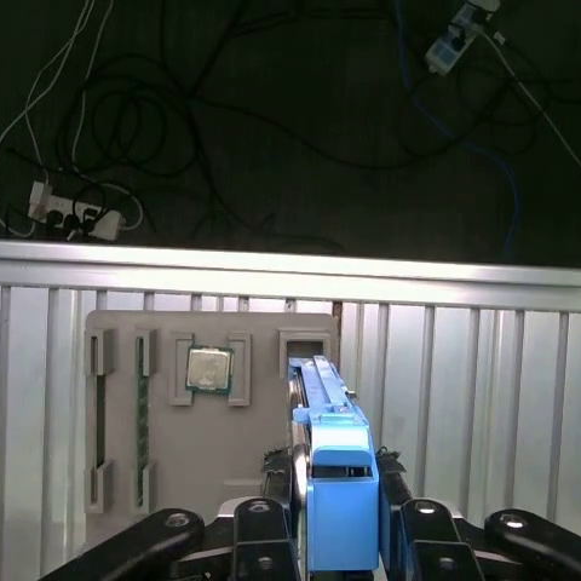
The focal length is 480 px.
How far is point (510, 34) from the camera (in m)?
1.214
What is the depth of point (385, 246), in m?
1.234
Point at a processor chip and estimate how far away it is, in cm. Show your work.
Pixel: (208, 374)
Edge pixels: (209, 347), (209, 391)
Size in the image = 391 - 347 = 44 px
Real size ~ 3.5 cm
Distance from the camera = focal length * real size / size in the image = 480 * 3.5 / 44 = 38.2 cm
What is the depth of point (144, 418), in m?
0.384
